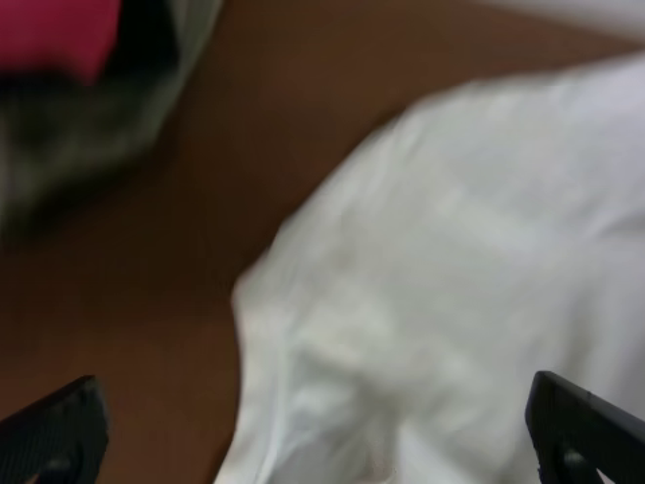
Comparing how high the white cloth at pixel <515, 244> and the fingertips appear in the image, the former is higher.
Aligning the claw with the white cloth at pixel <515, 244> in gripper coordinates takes 10.6 cm to the right and 3.3 cm down.
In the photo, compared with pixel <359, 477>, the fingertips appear higher.
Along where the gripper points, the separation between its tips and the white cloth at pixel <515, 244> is 14.2 cm.
